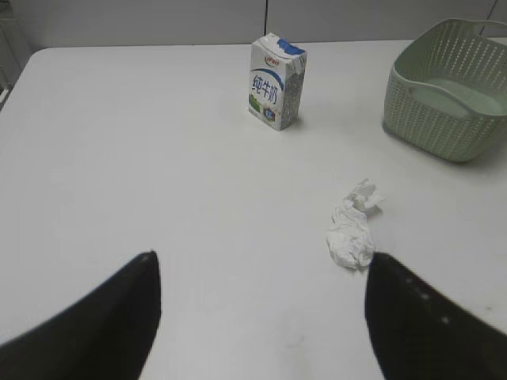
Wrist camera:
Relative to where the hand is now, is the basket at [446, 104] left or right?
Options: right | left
right
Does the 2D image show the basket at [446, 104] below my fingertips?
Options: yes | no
no
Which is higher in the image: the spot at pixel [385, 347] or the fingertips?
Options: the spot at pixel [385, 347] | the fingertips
the fingertips
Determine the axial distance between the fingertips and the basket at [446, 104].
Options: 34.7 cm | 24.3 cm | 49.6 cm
34.7 cm
